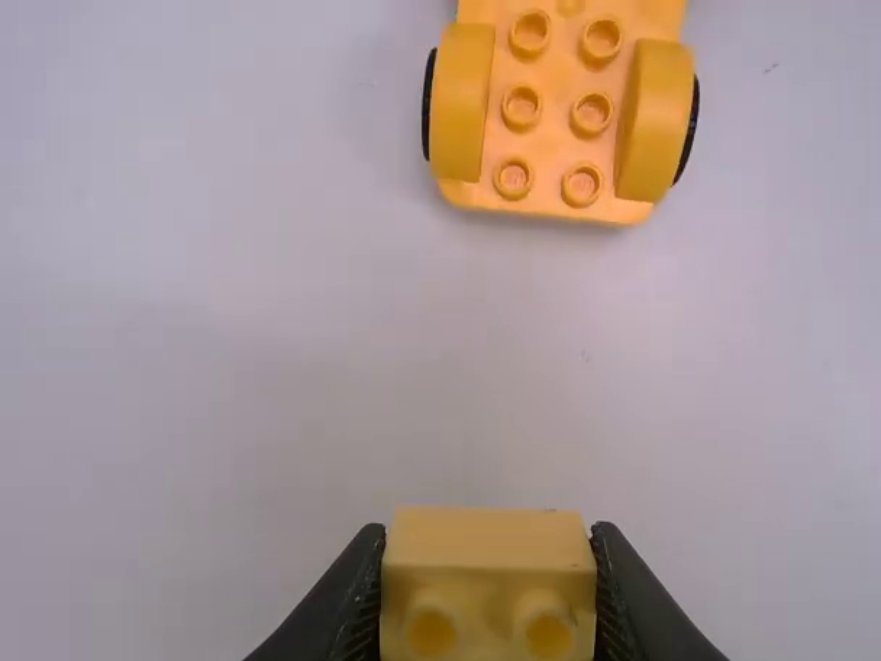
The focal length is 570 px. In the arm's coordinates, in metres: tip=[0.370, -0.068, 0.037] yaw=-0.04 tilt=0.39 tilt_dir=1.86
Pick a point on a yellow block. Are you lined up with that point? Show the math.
Yellow block: at (489, 597)
Where the gripper would land: (479, 558)
Error right in the image ≈ 0.003 m
Error up in the image ≈ -0.002 m
Image right, in the arm's axes = (cos(yaw), sin(yaw)) = (cos(-0.04), sin(-0.04)) = (0.999, -0.040)
Image up, in the arm's axes = (-sin(yaw), cos(yaw)) = (0.040, 0.999)
Move = error right × image right + error up × image up = 0.003 × (0.999, -0.040) + (-0.002) × (0.040, 0.999) = (0.003, -0.002) m
Target = tip + move = (0.370, -0.068) + (0.003, -0.002) = (0.373, -0.070) m
Length of the move = √(0.003² + (-0.002)²) = 0.004 m
Lined up (within 0.02 m)? 0.004 < 0.02, so yes
